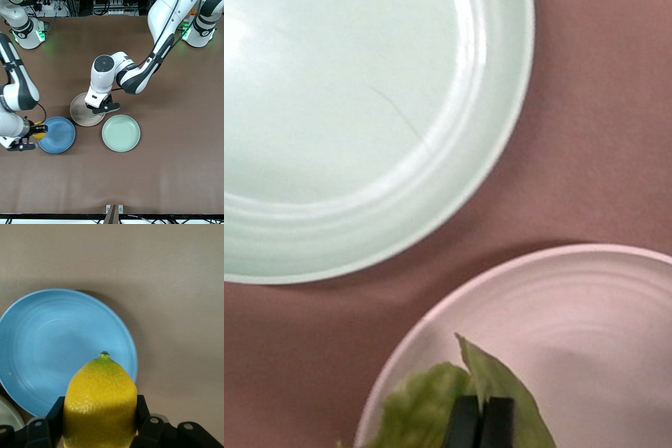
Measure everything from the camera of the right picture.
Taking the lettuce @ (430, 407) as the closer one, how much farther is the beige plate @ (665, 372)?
94 millimeters
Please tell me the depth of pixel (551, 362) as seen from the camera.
252 millimeters
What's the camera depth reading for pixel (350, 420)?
257 millimeters
